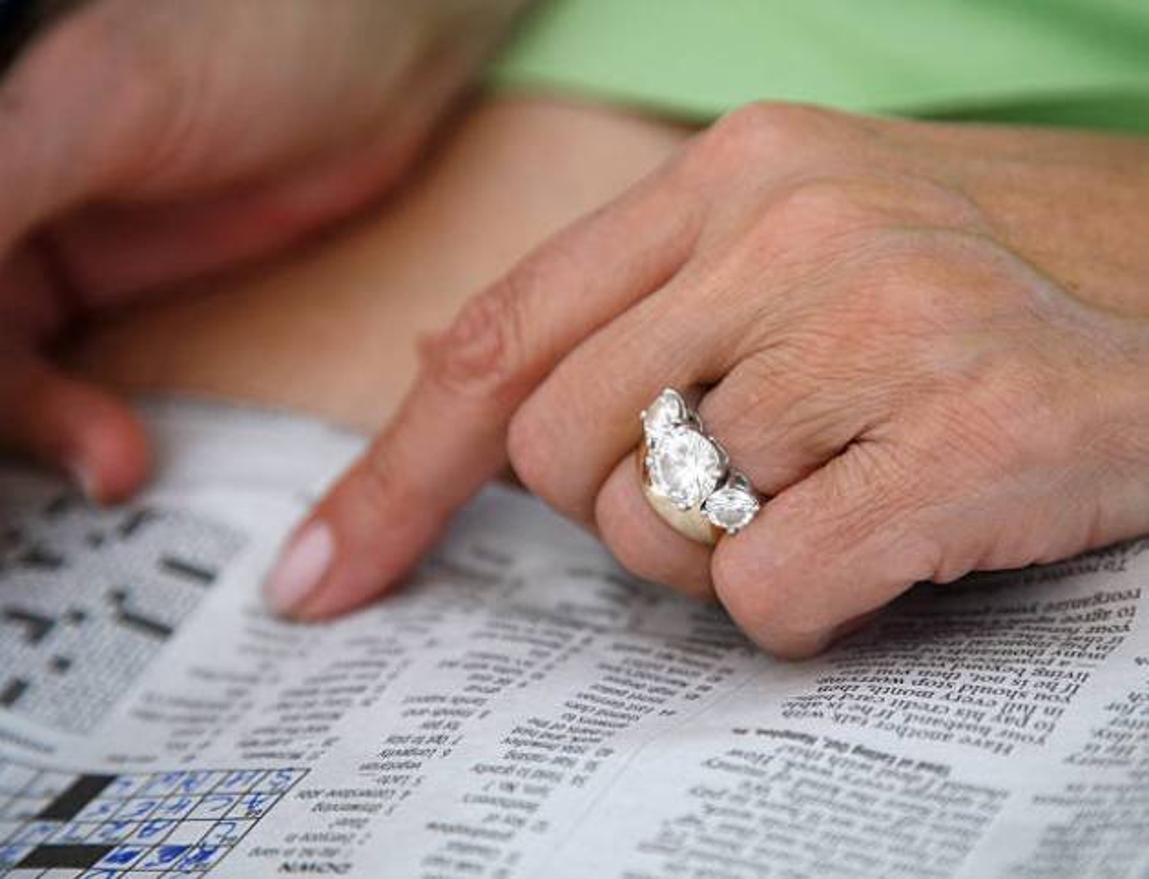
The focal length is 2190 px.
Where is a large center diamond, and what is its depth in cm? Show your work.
Pixel: (684, 465)
Endpoints: (672, 429), (697, 504)
Apparent span = sqrt((697 - 672)^2 + (504 - 429)^2) = 79 px
Real span ≈ 1.1 cm
Depth = focal length * real span / apparent span = 2190 * 1.1 / 79 = 30.5 cm
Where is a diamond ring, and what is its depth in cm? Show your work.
Pixel: (692, 473)
Endpoints: (650, 405), (728, 533)
Apparent span = sqrt((728 - 650)^2 + (533 - 405)^2) = 150 px
Real span ≈ 2.0 cm
Depth = focal length * real span / apparent span = 2190 * 2.0 / 150 = 29.2 cm
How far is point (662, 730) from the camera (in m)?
0.280
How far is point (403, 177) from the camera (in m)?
0.413
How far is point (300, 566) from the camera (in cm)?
33.9
